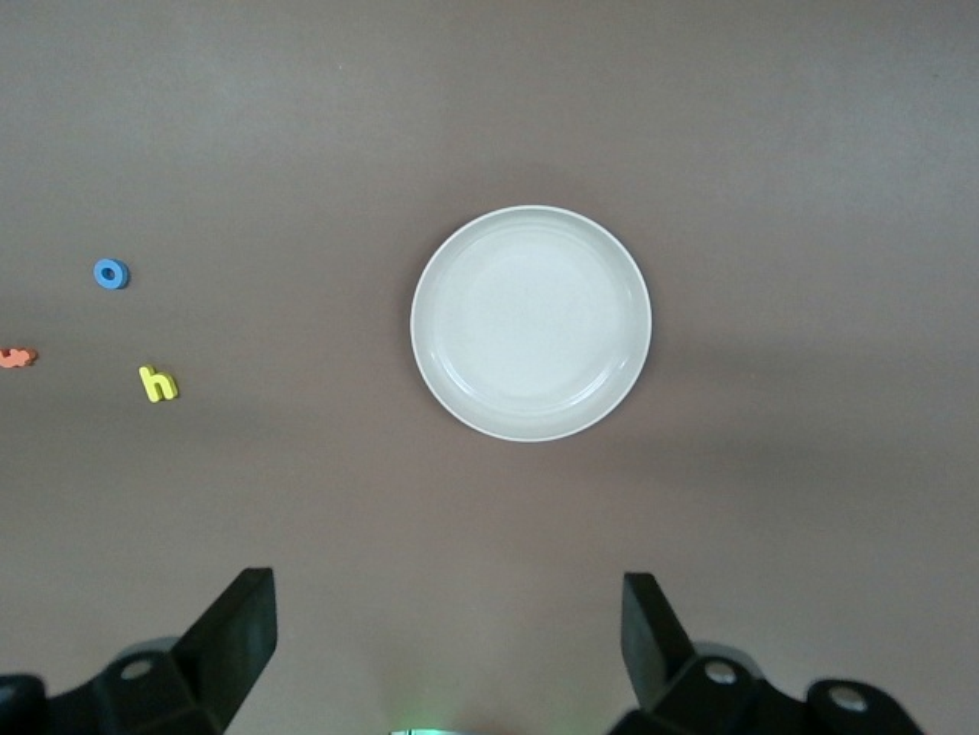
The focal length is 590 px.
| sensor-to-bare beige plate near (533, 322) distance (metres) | 0.51 |
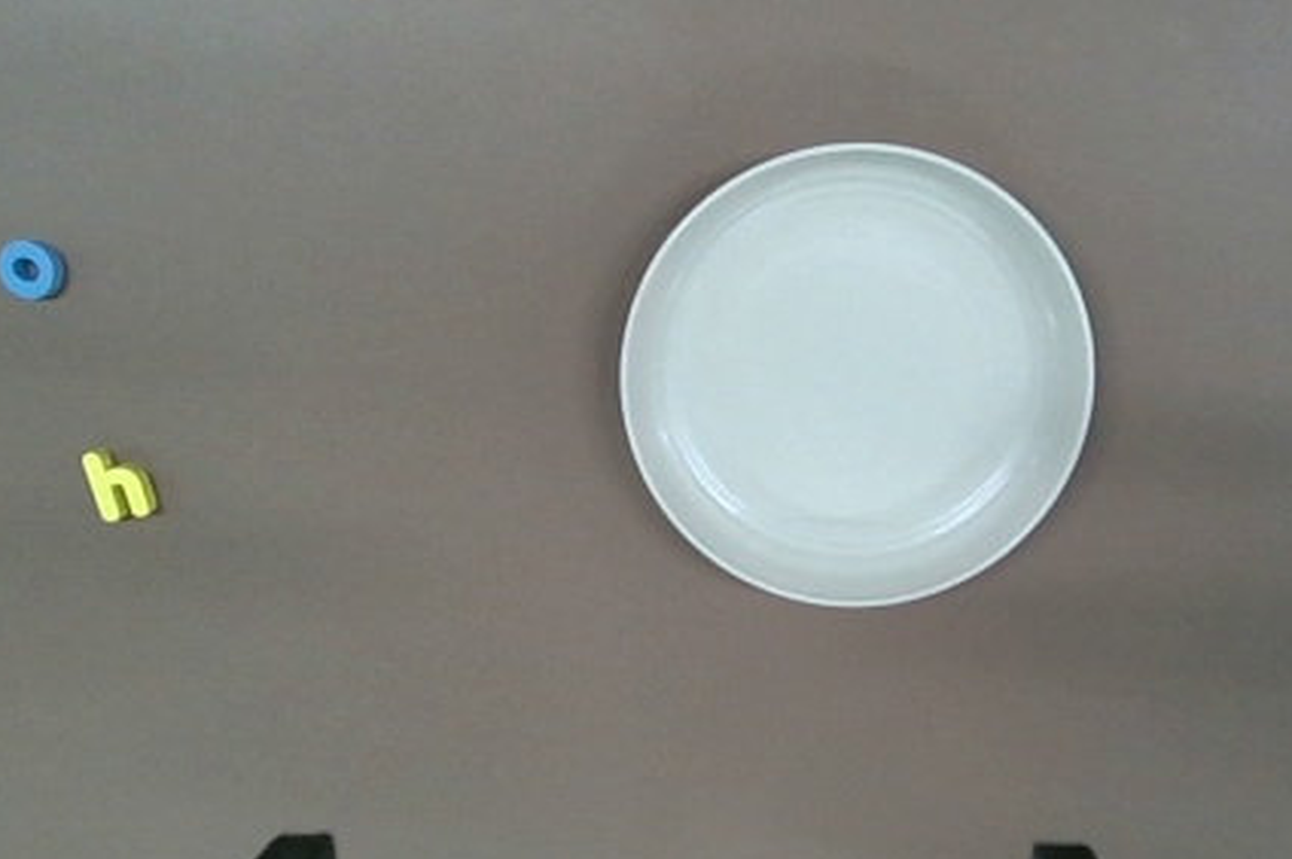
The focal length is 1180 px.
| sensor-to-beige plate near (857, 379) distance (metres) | 0.52 |
